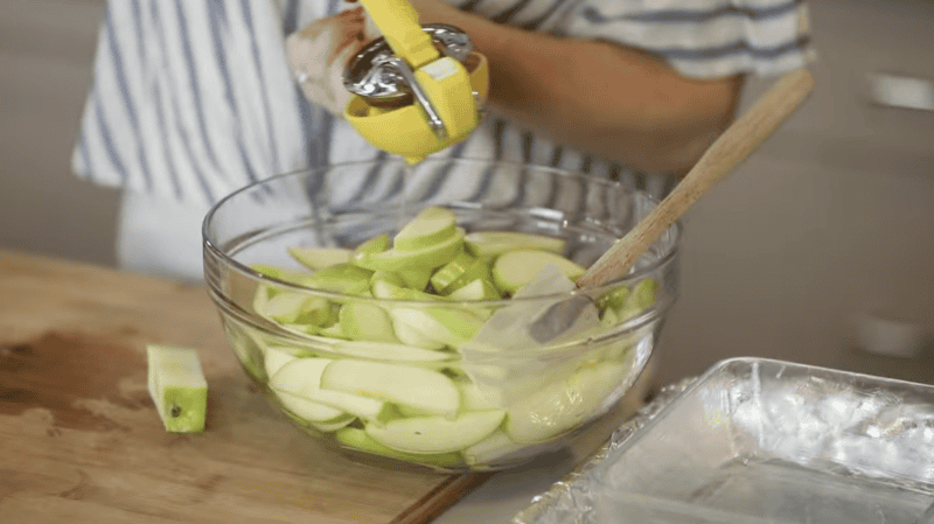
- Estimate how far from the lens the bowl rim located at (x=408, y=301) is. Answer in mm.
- approximately 779 mm
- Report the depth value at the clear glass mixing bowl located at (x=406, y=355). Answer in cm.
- approximately 78.5 cm
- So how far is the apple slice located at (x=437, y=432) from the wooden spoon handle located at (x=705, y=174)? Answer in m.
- approximately 0.206 m
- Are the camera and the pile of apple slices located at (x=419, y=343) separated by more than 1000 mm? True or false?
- false
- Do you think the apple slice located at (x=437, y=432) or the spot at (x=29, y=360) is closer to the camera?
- the apple slice located at (x=437, y=432)
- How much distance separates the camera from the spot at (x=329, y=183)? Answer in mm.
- approximately 1033 mm
